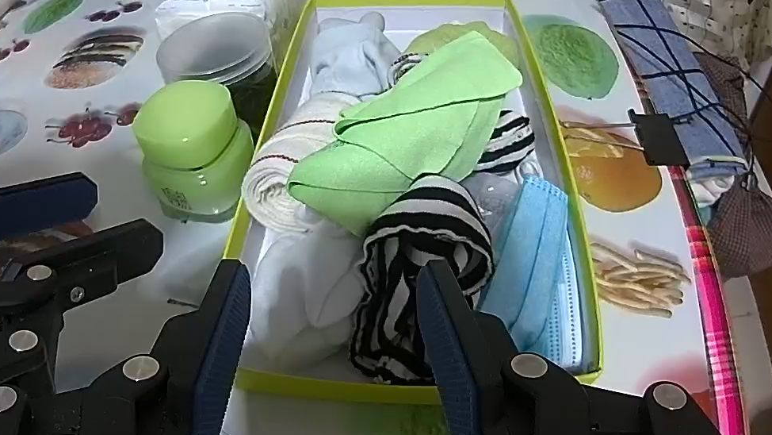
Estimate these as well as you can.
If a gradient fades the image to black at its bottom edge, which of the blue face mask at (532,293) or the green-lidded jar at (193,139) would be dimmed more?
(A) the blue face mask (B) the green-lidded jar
(A) the blue face mask
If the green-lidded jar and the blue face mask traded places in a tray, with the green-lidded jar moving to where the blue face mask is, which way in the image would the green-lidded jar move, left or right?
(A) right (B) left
(A) right
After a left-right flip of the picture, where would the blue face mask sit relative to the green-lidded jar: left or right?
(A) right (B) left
(B) left
